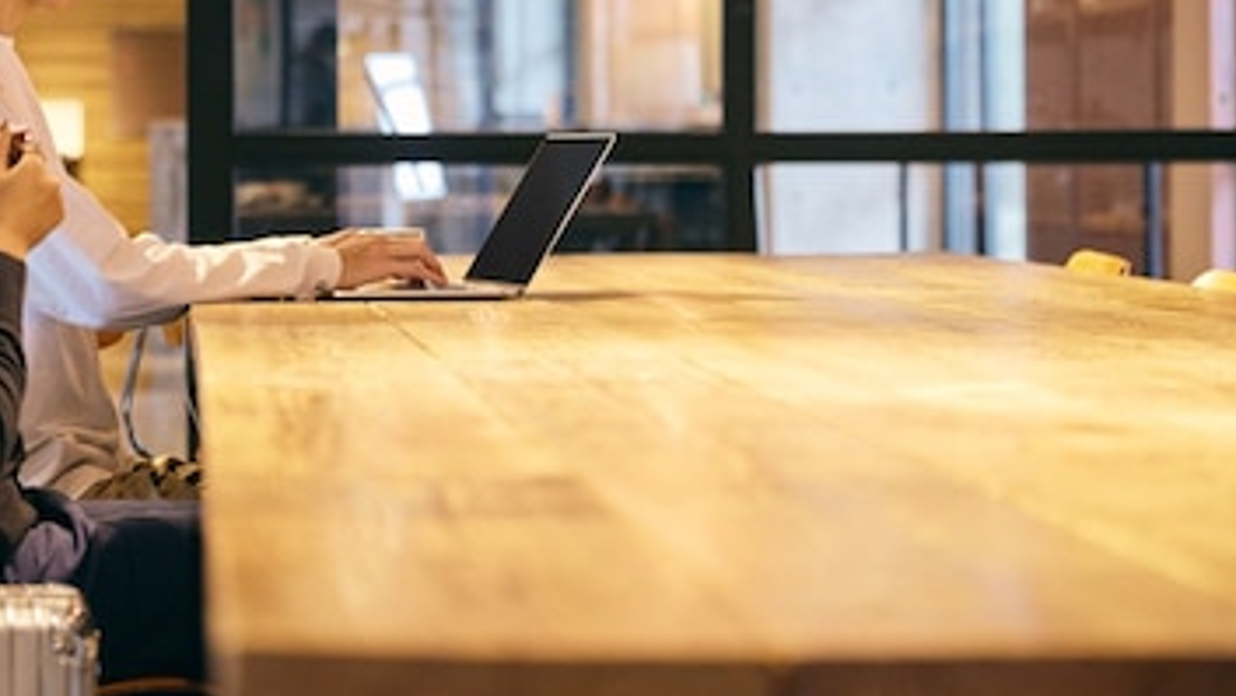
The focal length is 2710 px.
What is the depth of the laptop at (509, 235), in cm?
340.4
